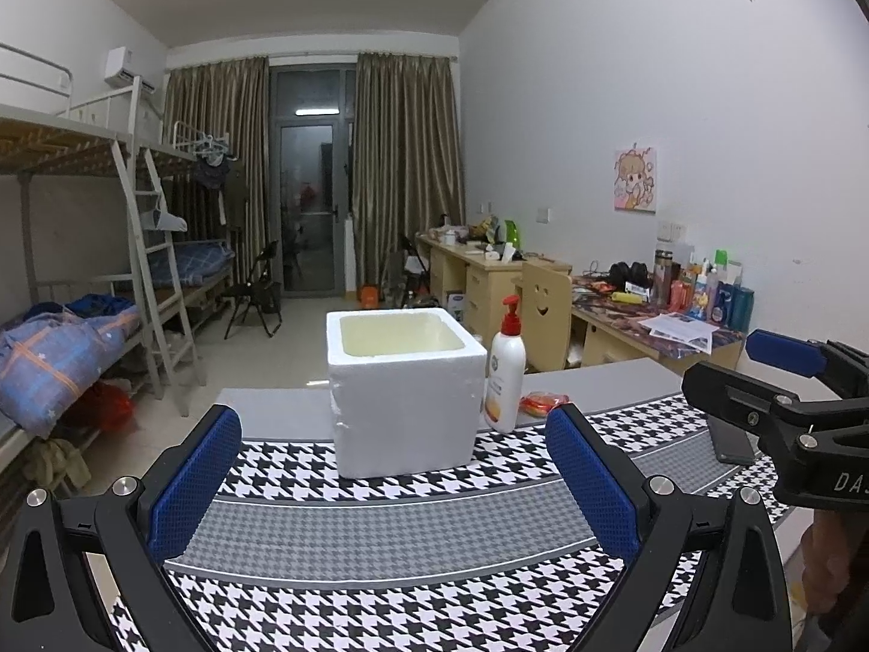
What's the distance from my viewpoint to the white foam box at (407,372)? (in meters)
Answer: The white foam box at (407,372) sits about 0.380 m away.
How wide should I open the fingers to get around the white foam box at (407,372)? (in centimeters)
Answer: Close to 16.7 cm.
